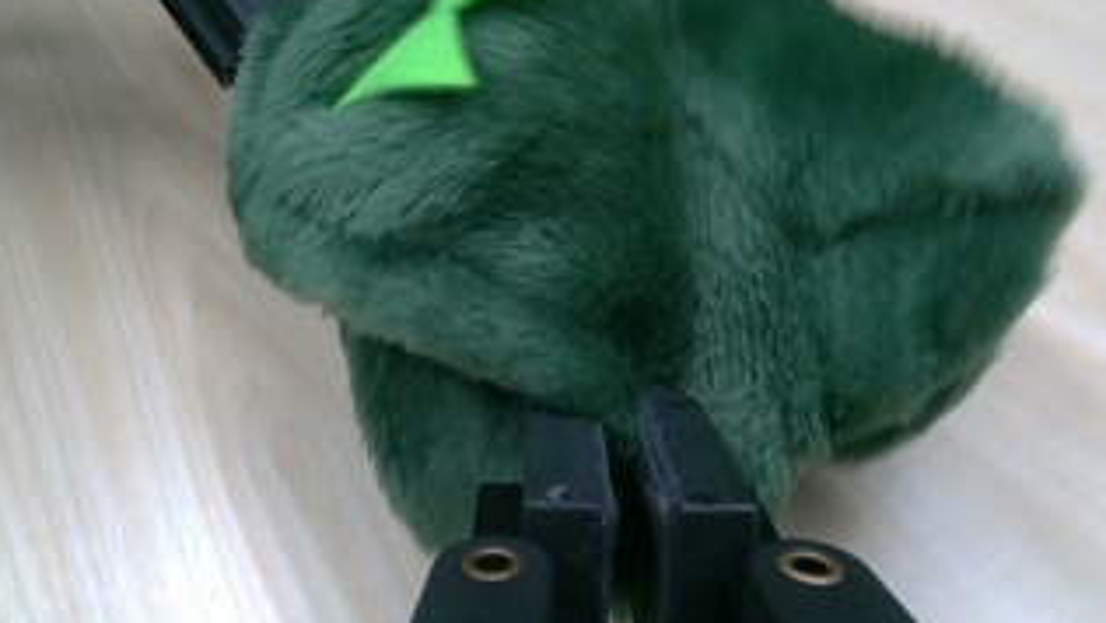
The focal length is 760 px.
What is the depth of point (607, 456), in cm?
8.5
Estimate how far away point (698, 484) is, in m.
0.074
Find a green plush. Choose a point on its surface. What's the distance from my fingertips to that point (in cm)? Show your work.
Where the fingertips would meet: at (591, 429), depth ≈ 11.2 cm
Green plush: at (726, 201), depth ≈ 10.8 cm
Forward = object depth − fingertip depth = 10.8 − 11.2 = -0.4 cm
Right of the fingertips ≈ 1.9 cm
Down from the fingertips ≈ -3.3 cm
Straight-line distance = √(forward² + right² + down²) = √((-0.4)² + 1.9² + (-3.3)²) = 3.8 cm
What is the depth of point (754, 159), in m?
0.116
